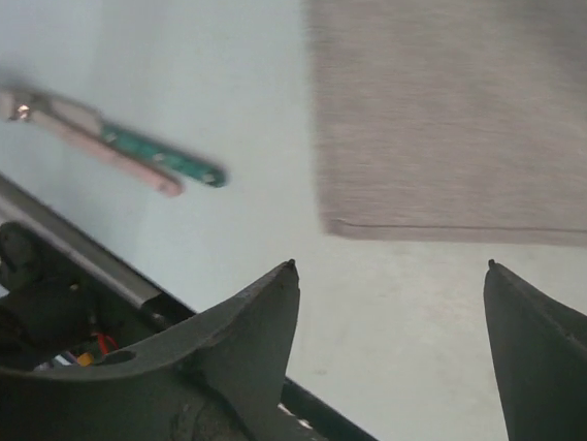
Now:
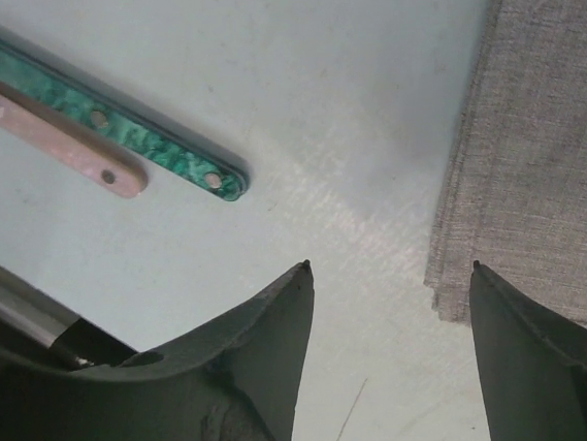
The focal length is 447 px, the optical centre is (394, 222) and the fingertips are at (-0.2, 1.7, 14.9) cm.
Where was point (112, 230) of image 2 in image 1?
[169, 220]
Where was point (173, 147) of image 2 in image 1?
[188, 163]
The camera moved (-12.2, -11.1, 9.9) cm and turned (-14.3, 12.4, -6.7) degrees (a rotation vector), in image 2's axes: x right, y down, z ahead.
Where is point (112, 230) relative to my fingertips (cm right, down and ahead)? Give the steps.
Match in image 1: (169, 220)
Lens distortion: small
With the camera's turn undone = (169, 220) rotated by (14.3, -12.4, 6.7) degrees = (25, 58)
Disparity in y = 58 − 230 = -172 px
Pixels from centre = 58 − 222 = -164 px
Depth = (focal length × move down − pixels from centre × move ahead) ÷ disparity = (447 × (-11.1) − (-164) × 9.9) ÷ (-172) = (-4961.7 − (-1623.6)) ÷ (-172) = -3338.1 ÷ (-172) = 19.4 cm
Right of the camera ≈ -12.4 cm
Down from the camera ≈ 0.4 cm
From the fingertips = (right, down, depth) − fingertips = (-12.4, 0.4, 19.4) − (-0.2, 1.7, 14.9) = (-12.2, -1.3, 4.5) cm
Between the fingers? no
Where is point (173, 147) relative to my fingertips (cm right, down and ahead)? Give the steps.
Match in image 1: (188, 163)
Lens distortion: small
With the camera's turn undone = (188, 163) rotated by (14.3, -12.4, 6.7) degrees = (49, -12)
Disparity in y = -12 − 147 = -159 px
Pixels from centre = -12 − 222 = -234 px
Depth = (focal length × move down − pixels from centre × move ahead) ÷ disparity = (447 × (-11.1) − (-234) × 9.9) ÷ (-159) = (-4961.7 − (-2316.6)) ÷ (-159) = -2645.1 ÷ (-159) = 16.6 cm
Right of the camera = (x − centre x) × depth ÷ focal length = (173 − 394) × 16.6 ÷ 447 = -8.2 cm
Down from the camera = (y − centre y) × depth ÷ focal length = (147 − 222) × 16.6 ÷ 447 = -2.8 cm
From the fingertips = (right, down, depth) − fingertips = (-8.2, -2.8, 16.6) − (-0.2, 1.7, 14.9) = (-8.0, -4.5, 1.7) cm
Between the fingers? no
